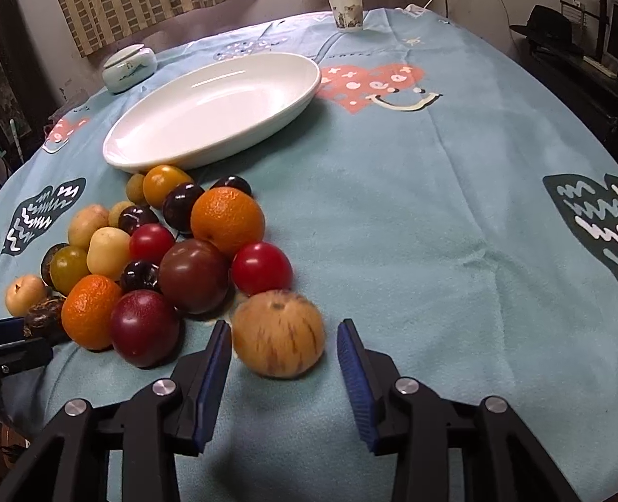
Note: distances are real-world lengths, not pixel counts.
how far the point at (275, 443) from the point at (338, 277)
Looks like 9.2 centimeters.
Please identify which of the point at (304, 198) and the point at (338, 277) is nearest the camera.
The point at (338, 277), by the look of it.
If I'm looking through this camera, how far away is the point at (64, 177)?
Close to 31.8 centimeters.
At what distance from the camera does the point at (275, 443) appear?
11.1 centimeters or so.
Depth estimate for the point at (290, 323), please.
Depth: 11.6 centimeters.
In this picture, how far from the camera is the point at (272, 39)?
It's roughly 52.3 centimeters from the lens.
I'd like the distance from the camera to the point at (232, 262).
It's 16.4 centimeters away.
